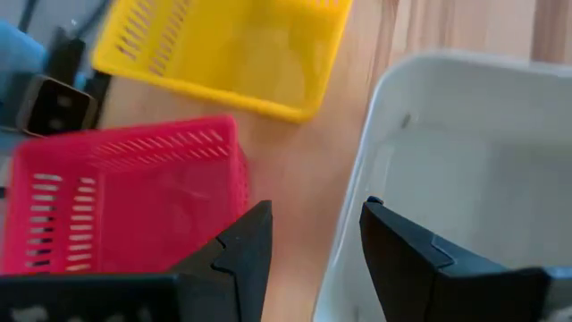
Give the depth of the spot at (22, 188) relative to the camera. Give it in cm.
18.2
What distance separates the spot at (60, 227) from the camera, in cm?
20.2
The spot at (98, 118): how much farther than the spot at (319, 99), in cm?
8.6
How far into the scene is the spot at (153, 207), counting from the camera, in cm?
22.1
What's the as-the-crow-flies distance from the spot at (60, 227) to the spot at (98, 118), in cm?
9.4
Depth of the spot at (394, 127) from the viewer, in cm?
19.8
